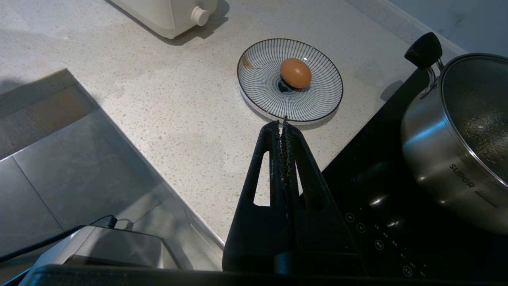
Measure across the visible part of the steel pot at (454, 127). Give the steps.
Physical size ≈ 22.3 cm
Edges: (454, 58), (454, 213)
Size in pixels = 213 − 58 = 155 px
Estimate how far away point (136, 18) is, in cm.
45.6
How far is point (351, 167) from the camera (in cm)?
39.5
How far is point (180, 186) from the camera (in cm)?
34.5
